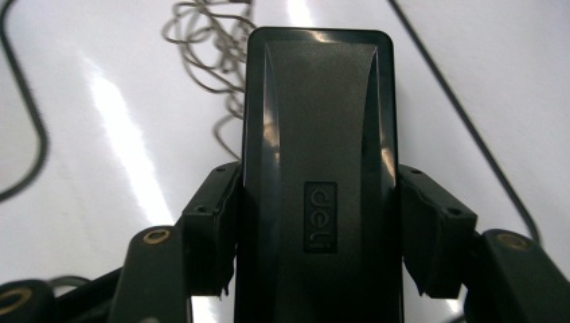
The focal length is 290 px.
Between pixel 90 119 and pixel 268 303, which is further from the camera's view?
pixel 90 119

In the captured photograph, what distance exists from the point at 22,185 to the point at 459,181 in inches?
7.00

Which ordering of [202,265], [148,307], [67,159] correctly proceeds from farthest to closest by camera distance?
[67,159], [202,265], [148,307]

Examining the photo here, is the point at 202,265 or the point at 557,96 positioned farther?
the point at 557,96

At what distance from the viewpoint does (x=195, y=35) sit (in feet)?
0.418

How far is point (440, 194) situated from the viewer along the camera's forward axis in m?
0.072

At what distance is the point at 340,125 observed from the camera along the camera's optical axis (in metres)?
0.081

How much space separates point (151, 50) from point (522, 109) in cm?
16.6

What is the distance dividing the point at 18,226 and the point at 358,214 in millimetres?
129

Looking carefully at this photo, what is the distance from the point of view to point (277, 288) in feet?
0.244

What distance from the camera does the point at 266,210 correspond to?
0.253 ft

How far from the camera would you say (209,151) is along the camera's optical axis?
0.392 feet

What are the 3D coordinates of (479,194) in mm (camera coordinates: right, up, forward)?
(80, -14, 120)

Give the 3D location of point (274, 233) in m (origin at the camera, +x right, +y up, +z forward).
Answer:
(-0.002, -0.019, 0.076)

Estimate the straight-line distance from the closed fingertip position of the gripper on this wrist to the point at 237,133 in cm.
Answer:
3.4

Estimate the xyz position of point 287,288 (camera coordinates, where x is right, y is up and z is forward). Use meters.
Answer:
(0.001, -0.032, 0.074)

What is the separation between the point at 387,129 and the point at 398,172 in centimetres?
1.2

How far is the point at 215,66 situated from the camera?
0.411ft

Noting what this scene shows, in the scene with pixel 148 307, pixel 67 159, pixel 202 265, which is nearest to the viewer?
pixel 148 307

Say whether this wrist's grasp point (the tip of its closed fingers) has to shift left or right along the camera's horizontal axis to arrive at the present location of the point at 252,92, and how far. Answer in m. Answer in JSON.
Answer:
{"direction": "left", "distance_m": 0.018}

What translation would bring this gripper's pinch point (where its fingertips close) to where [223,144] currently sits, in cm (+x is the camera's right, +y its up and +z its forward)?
(-3.4, 1.3, 0.8)

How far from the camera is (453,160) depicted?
0.122 m

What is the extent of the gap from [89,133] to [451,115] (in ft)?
0.500

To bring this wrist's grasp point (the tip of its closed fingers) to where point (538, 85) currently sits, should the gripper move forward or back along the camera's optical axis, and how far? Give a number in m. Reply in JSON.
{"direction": "forward", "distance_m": 0.020}

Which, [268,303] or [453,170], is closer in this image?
[268,303]

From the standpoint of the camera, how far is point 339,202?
0.254 ft

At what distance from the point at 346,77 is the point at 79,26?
0.122 m
